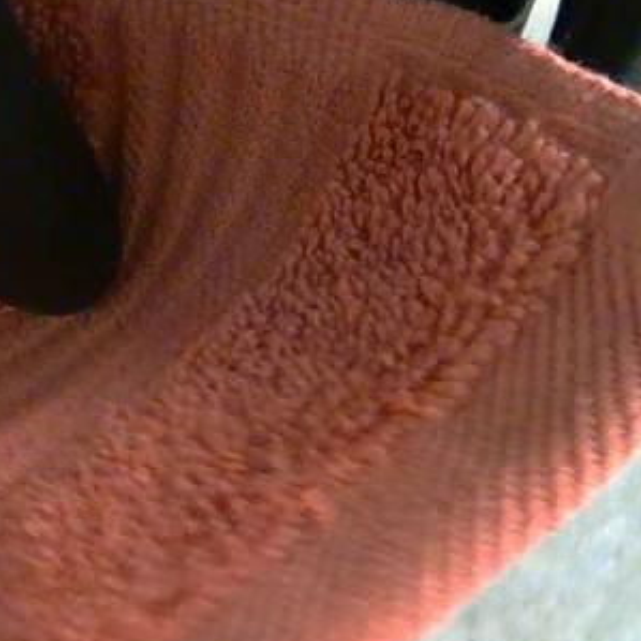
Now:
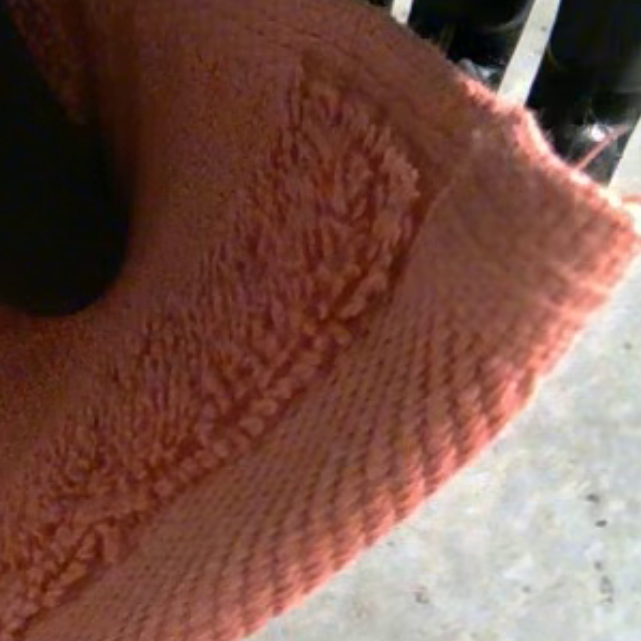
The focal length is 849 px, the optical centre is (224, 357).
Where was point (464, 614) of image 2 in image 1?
[549, 575]
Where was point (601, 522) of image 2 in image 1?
out of view
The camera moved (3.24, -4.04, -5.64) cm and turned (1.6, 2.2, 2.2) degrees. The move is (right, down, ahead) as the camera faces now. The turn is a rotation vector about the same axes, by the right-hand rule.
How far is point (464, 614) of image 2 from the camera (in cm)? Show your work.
Same point in image 1: (549, 575)
Lens distortion: small
With the camera's turn undone = (549, 575) rotated by (-1.6, -2.2, -2.2) degrees = (523, 585)
Shift in x = 523 − 464 = 59 px
Pixels from centre = 523 − 224 = 299 px
Depth = (focal length × move right − pixels from centre × move ahead) / shift = (849 × 3.24 − 299 × (-5.64)) / 59 = (2750.76 − (-1686.36)) / 59 = 4437.12 / 59 = 75.2 cm
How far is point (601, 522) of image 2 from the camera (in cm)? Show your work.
Same point in image 1: out of view, so can't triangulate
Estimated depth ≈ 77.1 cm
